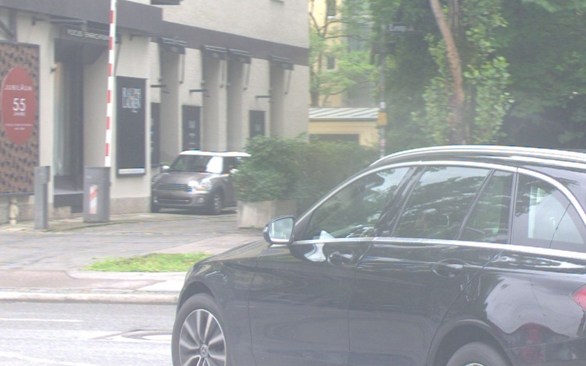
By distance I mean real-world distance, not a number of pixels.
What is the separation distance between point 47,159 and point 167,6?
625 centimetres

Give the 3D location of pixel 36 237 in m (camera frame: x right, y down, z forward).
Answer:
(-4.19, 0.88, 28.05)

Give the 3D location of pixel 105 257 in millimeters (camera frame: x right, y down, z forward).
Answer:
(-2582, 1010, 23607)

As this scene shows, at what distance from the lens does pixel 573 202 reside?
711 cm

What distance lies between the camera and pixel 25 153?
30.6 meters

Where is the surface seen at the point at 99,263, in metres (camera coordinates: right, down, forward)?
(-2.56, 1.06, 22.79)

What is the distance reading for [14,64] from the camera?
99.5ft

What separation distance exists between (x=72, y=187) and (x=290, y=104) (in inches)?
674

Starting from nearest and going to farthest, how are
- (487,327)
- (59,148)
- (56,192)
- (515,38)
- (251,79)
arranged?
(487,327) → (515,38) → (56,192) → (59,148) → (251,79)

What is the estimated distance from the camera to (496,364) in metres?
7.19

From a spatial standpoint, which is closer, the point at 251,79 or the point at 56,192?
the point at 56,192

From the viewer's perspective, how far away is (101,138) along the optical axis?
3532 cm

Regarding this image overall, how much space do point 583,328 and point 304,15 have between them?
4324cm

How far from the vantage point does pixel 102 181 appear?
32.2 meters

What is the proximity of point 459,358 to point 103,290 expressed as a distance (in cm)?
1229

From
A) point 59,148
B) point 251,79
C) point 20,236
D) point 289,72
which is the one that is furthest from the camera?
point 289,72

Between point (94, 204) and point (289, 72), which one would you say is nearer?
point (94, 204)

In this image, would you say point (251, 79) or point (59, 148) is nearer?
point (59, 148)

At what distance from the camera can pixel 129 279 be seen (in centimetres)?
2039

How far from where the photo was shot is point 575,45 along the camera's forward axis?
2856 centimetres

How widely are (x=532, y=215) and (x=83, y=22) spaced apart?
2638 cm

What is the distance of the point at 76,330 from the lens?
1453 cm

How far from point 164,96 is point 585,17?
11.6 meters
